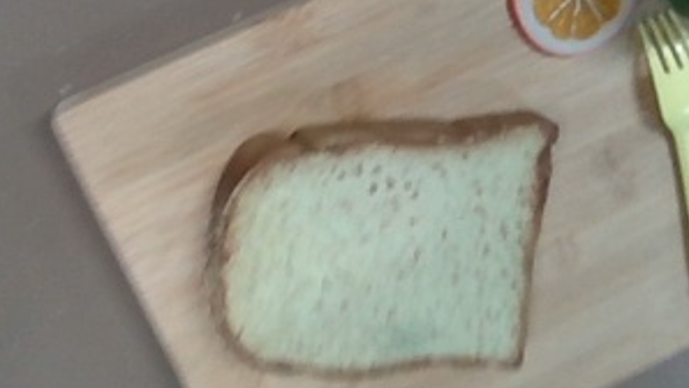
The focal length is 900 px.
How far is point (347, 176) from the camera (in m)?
0.356
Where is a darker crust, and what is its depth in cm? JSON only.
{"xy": [267, 148], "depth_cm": 35.8}
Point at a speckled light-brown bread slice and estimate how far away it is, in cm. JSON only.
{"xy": [371, 241], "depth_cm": 36.7}
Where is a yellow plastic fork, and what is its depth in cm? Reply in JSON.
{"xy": [678, 70], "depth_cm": 37.8}
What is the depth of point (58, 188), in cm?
36.4
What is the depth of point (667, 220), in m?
0.412
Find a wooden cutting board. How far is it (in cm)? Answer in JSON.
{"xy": [410, 35], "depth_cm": 36.1}
